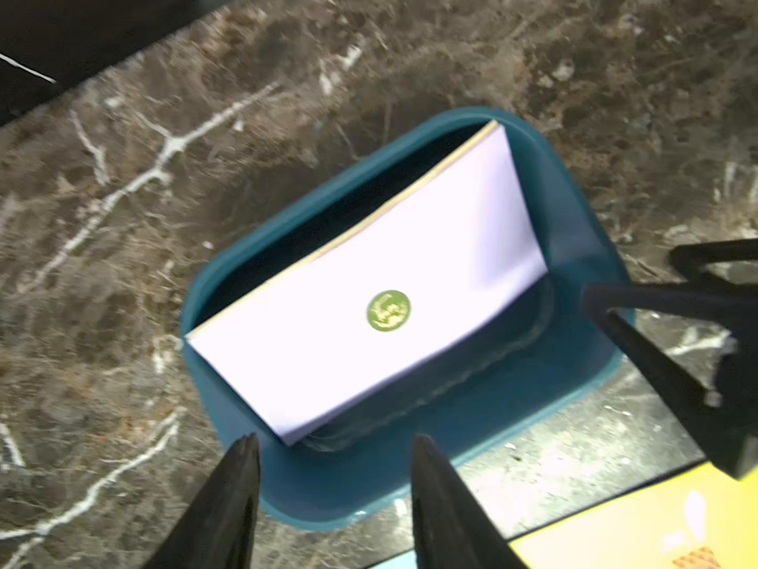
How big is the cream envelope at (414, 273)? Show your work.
Physical size ≈ 21.7 cm
Opposite edges: (240, 395), (523, 198)
Size in pixels = √((523 − 240)² + (395 − 198)²) = 345 px
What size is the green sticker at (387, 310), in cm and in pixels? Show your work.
Physical size ≈ 2.9 cm
Opposite edges: (367, 321), (408, 300)
Size in pixels = √((408 − 367)² + (321 − 300)²) = 46 px
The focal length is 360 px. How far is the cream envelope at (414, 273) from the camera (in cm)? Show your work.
Depth = focal length × physical size / size in pixels = 360 × 21.7 / 345 = 22.6 cm
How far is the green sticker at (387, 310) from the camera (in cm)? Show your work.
Depth = focal length × physical size / size in pixels = 360 × 2.9 / 46 = 22.7 cm
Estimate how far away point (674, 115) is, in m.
0.254
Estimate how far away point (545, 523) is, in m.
0.248
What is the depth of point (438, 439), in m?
0.221
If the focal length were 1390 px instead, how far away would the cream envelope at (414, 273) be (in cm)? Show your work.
Depth = focal length × physical size / size in pixels = 1390 × 21.7 / 345 = 87.4 cm
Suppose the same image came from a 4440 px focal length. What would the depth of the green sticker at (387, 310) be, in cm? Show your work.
Depth = focal length × physical size / size in pixels = 4440 × 2.9 / 46 = 279.9 cm
